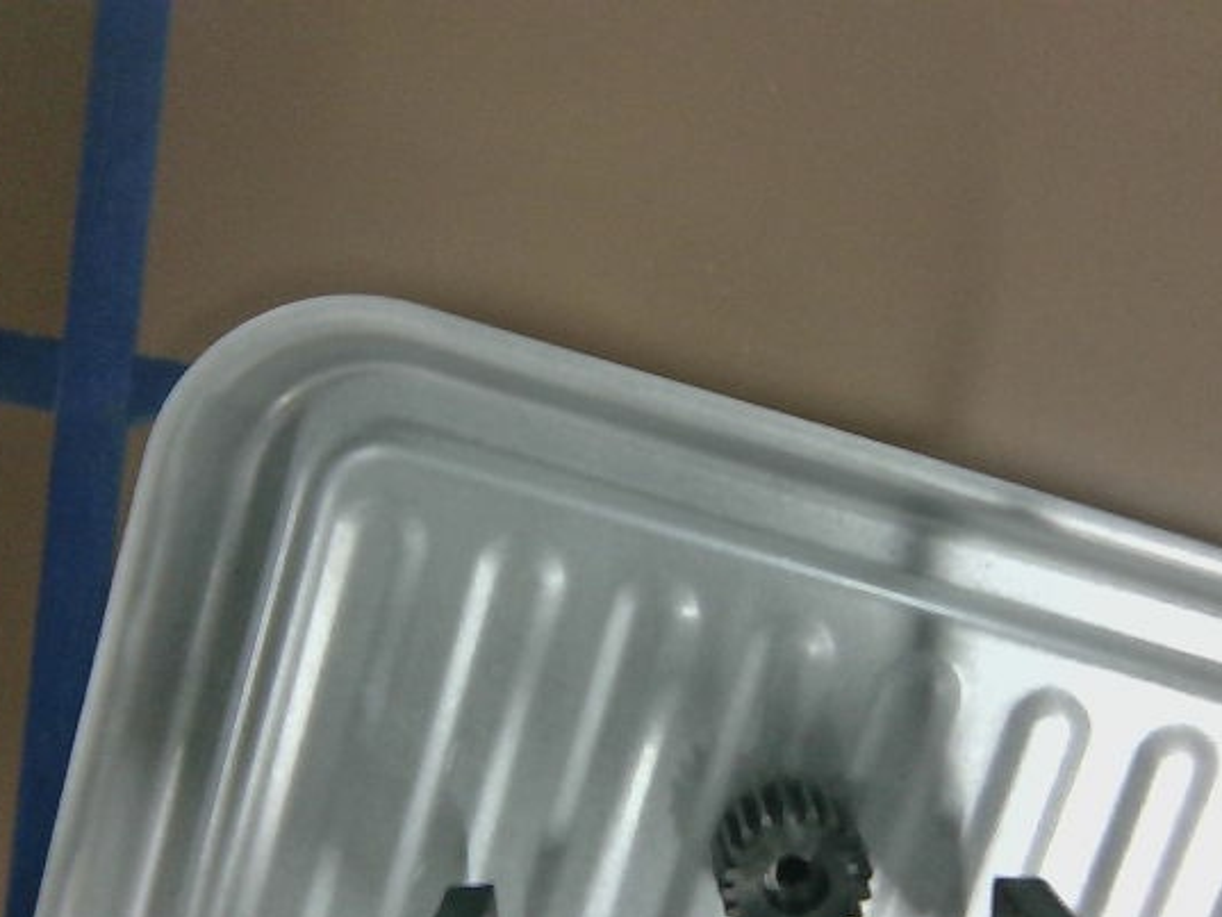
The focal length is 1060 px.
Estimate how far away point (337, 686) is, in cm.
15.1
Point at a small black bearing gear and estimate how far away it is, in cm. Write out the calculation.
Position in the image: (790, 865)
Edges: (719, 886), (863, 845)
Size in the image = √((863 − 719)² + (886 − 845)²) = 150 px
True size ≈ 2.1 cm
Depth = focal length × true size ÷ size in the image = 1060 × 2.1 ÷ 150 = 14.8 cm
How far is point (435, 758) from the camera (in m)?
0.153
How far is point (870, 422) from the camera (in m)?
0.151
